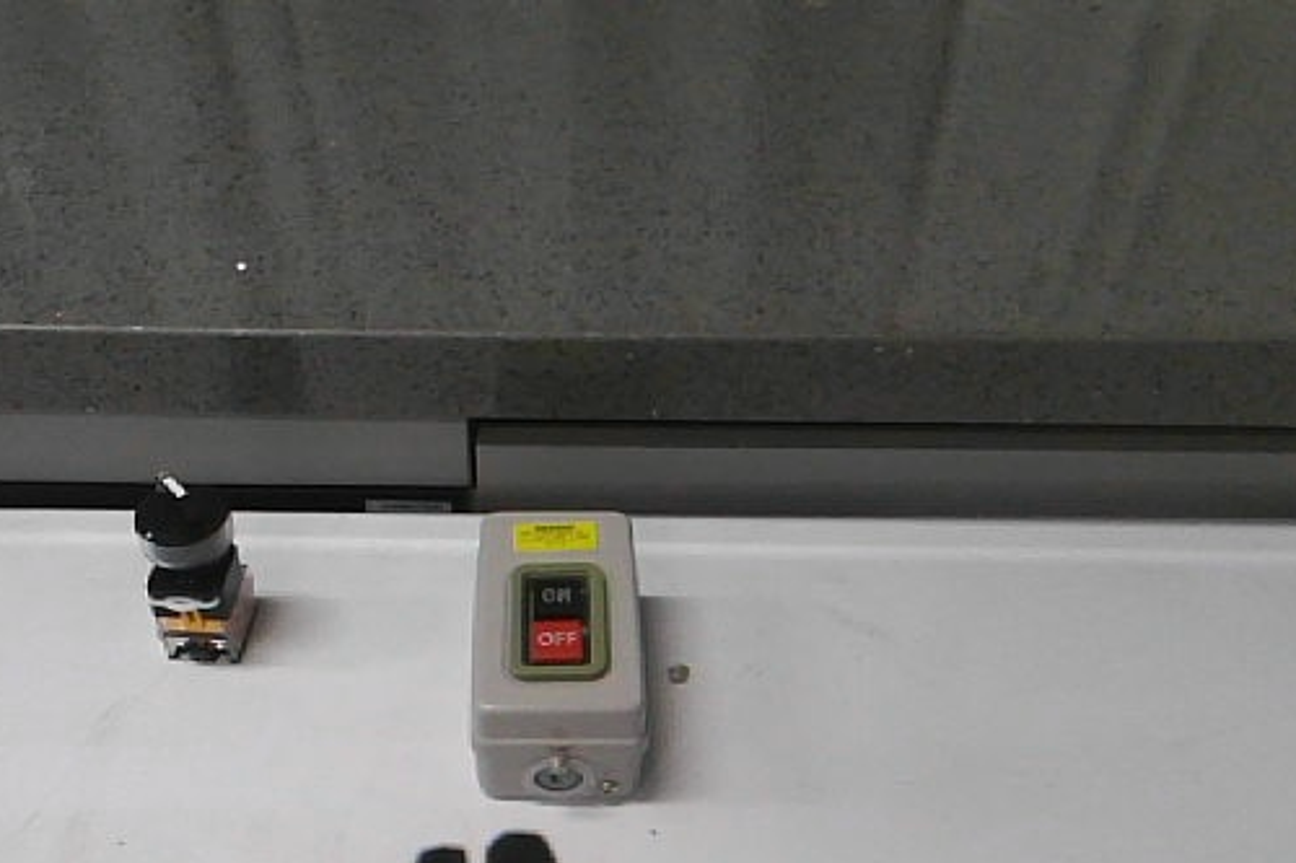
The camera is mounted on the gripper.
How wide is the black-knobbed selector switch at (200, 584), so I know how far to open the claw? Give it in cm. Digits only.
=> 3.3
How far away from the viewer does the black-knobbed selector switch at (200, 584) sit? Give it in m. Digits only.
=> 0.467
